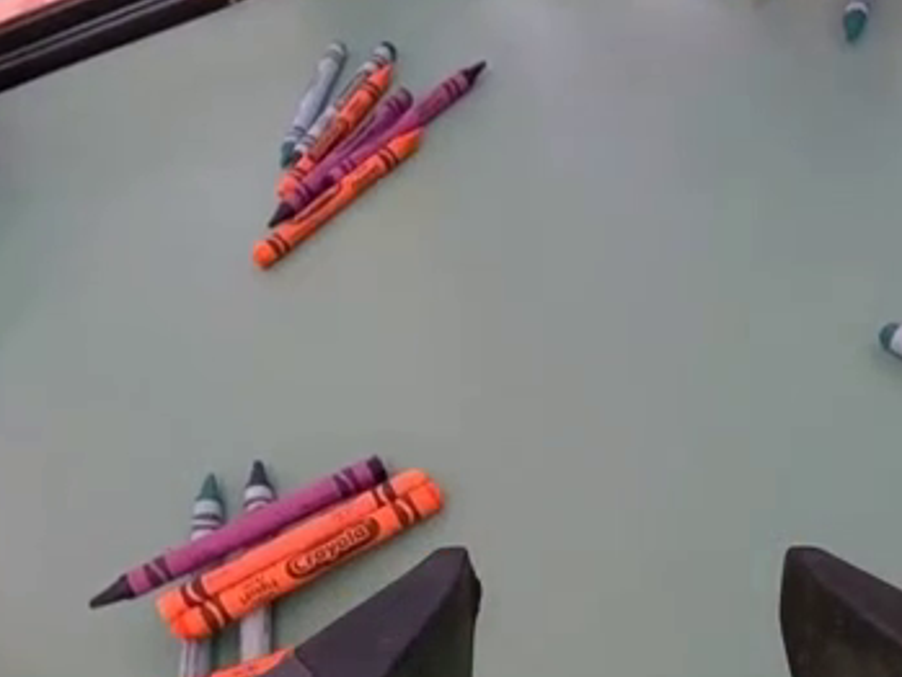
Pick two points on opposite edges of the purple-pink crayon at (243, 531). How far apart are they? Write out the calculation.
Real span ≈ 9.4 cm
Edges: (90, 604), (383, 466)
Apparent span = √((383 − 90)² + (604 − 466)²) = 324 px
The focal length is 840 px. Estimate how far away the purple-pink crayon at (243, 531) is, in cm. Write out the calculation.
Depth = focal length × real span ÷ apparent span = 840 × 9.4 ÷ 324 = 24.4 cm
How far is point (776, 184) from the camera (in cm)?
30.1
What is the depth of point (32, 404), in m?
0.343
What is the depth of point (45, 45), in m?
0.544
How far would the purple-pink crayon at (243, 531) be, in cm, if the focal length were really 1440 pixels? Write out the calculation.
Depth = focal length × real span ÷ apparent span = 1440 × 9.4 ÷ 324 = 41.8 cm
